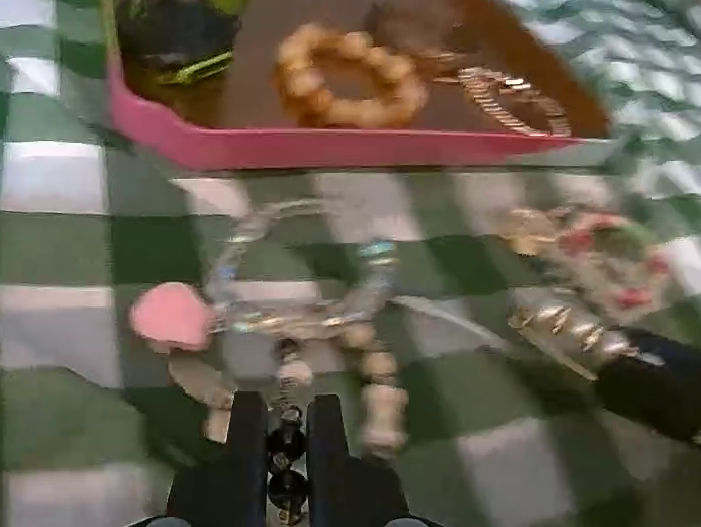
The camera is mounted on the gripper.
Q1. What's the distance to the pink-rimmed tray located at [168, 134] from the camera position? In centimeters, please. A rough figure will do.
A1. 20 cm

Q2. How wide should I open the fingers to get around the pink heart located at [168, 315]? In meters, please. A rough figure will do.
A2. 0.02 m

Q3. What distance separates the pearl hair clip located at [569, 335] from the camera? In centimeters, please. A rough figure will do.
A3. 18 cm

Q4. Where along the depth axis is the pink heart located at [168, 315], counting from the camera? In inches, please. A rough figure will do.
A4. 6 in

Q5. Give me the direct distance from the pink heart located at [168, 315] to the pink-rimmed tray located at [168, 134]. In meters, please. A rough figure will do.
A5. 0.07 m

